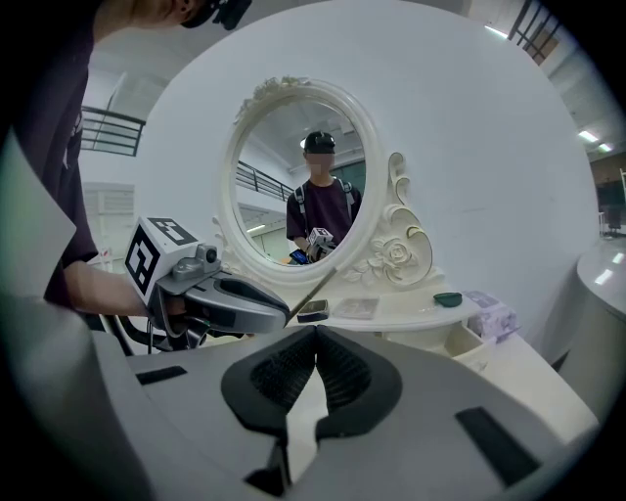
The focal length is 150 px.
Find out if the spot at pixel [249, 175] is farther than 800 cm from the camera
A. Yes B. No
B
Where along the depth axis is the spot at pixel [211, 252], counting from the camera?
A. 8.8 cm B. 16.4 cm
B
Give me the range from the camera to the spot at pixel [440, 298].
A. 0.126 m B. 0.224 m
B
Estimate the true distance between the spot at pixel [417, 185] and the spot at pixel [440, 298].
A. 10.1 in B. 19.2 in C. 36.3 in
A
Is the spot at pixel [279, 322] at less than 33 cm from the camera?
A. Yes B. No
A
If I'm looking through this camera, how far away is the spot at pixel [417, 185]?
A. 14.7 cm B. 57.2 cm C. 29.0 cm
C
